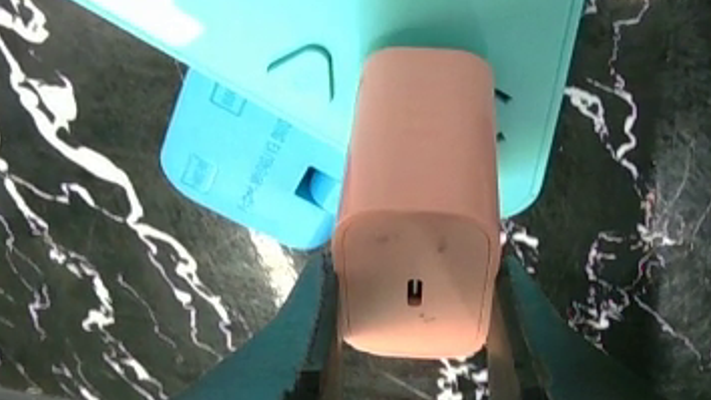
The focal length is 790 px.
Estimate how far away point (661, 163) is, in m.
0.21
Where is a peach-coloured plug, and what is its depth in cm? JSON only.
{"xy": [416, 230], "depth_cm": 12.3}
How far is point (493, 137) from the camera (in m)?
0.14
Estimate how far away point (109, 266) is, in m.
0.31
